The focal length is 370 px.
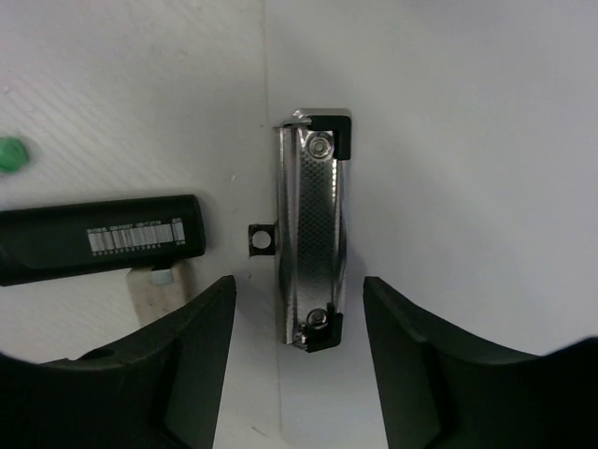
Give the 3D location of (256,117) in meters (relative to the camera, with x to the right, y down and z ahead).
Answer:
(-0.017, -0.039, 0.132)

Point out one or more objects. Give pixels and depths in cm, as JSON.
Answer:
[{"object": "black marker", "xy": [98, 238], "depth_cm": 12.7}, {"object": "white clipboard", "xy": [467, 187], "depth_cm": 14.8}]

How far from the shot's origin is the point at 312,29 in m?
0.125

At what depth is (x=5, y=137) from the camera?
124 millimetres

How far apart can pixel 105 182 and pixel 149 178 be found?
0.016m

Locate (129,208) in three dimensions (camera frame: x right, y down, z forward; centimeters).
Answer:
(-6.1, -0.7, 12.8)

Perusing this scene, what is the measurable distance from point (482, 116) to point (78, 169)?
152mm

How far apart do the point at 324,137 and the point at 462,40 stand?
6.1cm

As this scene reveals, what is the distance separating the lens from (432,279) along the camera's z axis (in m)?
0.159

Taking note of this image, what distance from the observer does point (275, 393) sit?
16.9 cm

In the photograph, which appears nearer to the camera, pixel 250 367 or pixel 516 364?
pixel 516 364

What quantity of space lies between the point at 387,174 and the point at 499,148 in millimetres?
46

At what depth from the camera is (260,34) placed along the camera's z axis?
124 millimetres

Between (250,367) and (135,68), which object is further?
(250,367)

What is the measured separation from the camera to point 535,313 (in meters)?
0.170

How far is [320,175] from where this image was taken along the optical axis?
0.436 feet

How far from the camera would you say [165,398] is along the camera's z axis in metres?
0.073

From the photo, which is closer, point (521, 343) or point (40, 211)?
point (40, 211)
